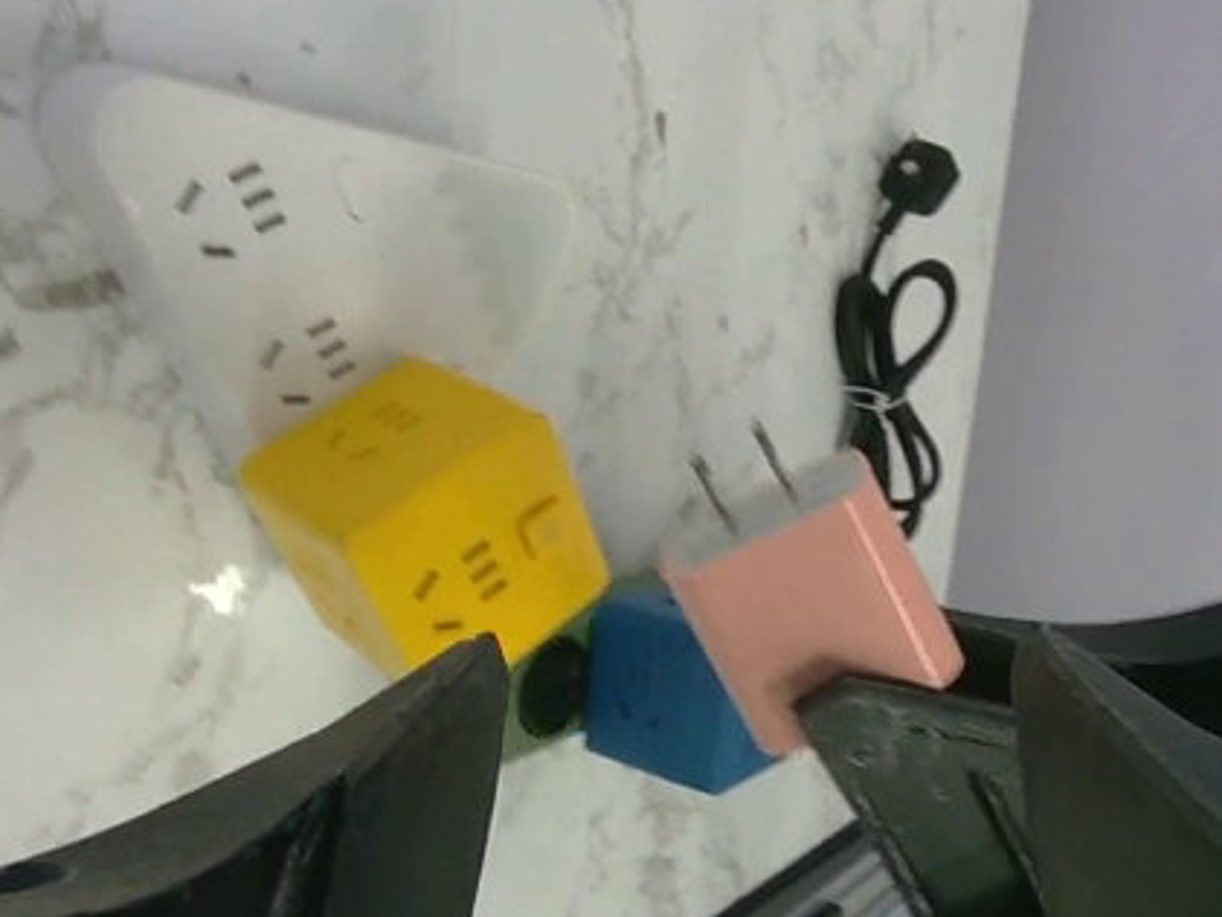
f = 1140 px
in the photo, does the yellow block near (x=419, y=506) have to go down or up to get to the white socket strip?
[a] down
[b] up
b
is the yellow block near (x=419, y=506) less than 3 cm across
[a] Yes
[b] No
b
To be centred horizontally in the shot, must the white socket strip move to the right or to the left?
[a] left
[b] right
b
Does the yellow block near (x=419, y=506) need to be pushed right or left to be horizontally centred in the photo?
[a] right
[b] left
a
